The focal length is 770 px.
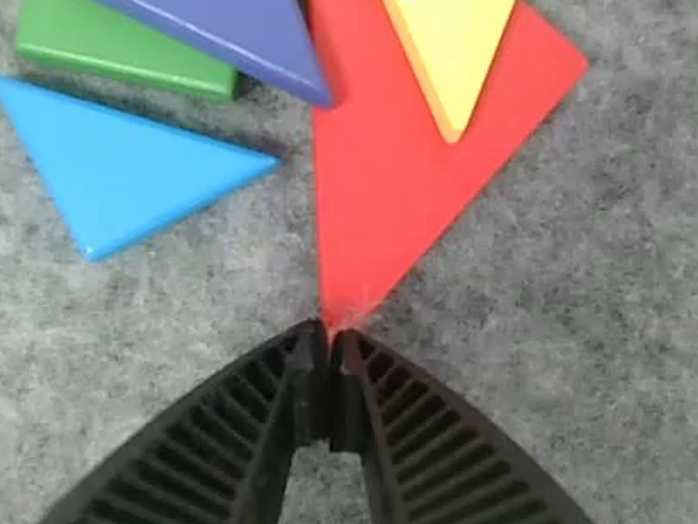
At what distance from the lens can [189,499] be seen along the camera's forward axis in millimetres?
95

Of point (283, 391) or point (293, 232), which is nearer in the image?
point (283, 391)

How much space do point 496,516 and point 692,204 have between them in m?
0.080

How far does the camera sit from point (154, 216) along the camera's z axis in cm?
12.5

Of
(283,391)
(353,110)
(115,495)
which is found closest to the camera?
(115,495)

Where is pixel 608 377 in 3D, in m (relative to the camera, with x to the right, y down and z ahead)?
(0.047, 0.021, 0.138)

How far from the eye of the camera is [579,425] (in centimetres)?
13.8

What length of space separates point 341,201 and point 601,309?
51 mm

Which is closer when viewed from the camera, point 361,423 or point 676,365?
point 361,423

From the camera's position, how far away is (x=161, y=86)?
129 mm

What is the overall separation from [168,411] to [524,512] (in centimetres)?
4.7

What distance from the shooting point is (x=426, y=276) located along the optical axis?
13.7cm

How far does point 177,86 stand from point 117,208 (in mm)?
22

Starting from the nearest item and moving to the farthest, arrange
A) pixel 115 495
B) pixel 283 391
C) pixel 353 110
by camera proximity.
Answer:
pixel 115 495
pixel 283 391
pixel 353 110

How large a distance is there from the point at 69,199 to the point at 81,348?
2.6 centimetres

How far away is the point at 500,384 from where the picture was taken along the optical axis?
5.39 inches

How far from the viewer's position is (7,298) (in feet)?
0.434

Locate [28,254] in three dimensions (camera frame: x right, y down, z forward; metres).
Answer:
(-0.054, -0.001, 0.133)

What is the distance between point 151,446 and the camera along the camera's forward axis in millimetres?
99

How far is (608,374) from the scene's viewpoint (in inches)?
5.44

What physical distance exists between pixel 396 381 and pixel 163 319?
0.142 feet

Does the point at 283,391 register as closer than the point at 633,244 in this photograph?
Yes

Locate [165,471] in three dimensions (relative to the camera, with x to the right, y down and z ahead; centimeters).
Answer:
(-2.2, 2.5, 9.5)
